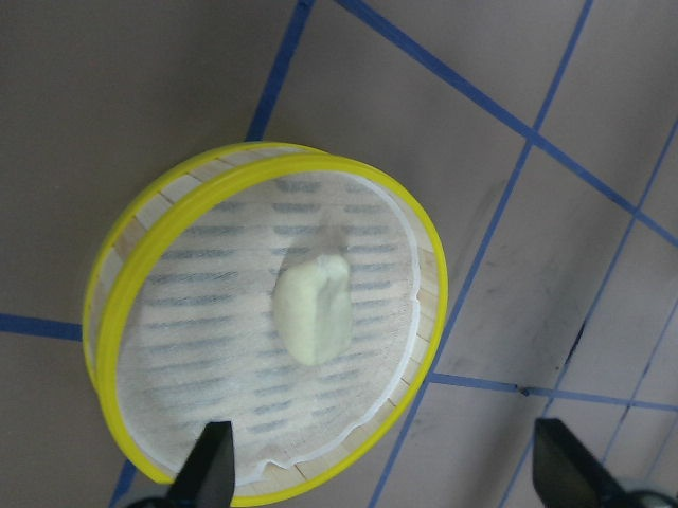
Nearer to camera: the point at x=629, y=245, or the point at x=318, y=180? The point at x=318, y=180
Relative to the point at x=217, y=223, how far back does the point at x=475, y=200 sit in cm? Around 15.6 centimeters
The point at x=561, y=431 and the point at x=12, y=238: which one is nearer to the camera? The point at x=561, y=431
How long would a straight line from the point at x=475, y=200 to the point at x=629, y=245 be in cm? Around 28.8 centimeters
